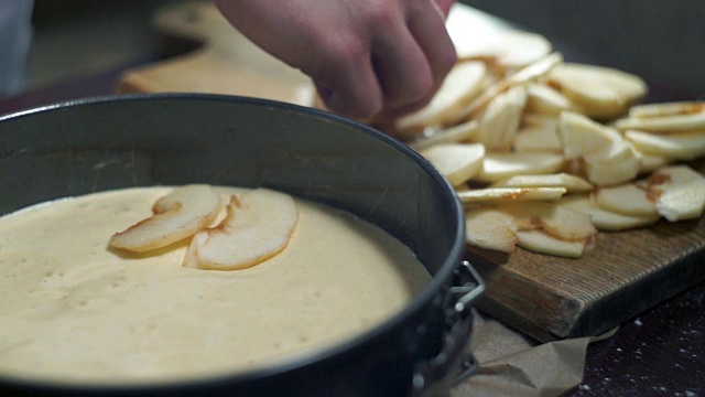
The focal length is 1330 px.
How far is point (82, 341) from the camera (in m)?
0.591
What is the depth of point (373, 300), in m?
0.620
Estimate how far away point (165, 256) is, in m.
0.670
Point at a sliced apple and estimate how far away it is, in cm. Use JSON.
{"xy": [246, 233], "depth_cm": 67.5}
